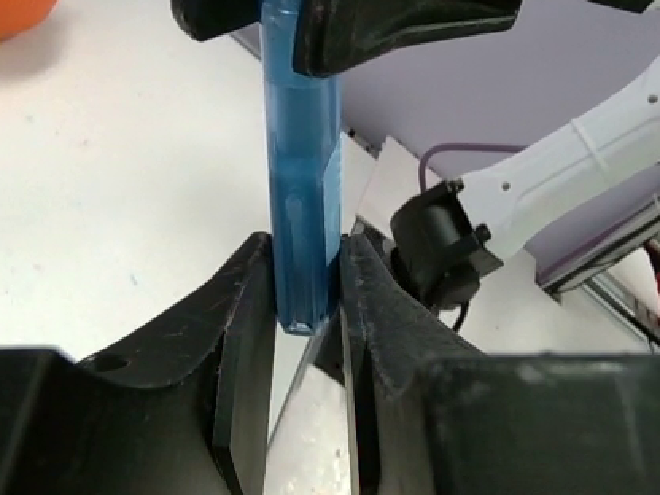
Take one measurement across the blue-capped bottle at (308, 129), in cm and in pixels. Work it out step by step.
True size ≈ 1.4 cm
Opposite edges: (267, 132), (339, 128)
Size in the image = sqrt((339 - 267)^2 + (132 - 128)^2) = 72 px
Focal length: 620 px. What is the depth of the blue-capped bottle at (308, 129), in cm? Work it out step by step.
Distance from the camera = focal length * true size / size in the image = 620 * 1.4 / 72 = 12.1 cm
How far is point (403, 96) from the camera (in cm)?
78.7
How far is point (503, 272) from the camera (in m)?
0.789
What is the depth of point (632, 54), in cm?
69.2
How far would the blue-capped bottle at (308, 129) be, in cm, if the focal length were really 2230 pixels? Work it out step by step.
Distance from the camera = focal length * true size / size in the image = 2230 * 1.4 / 72 = 43.4 cm
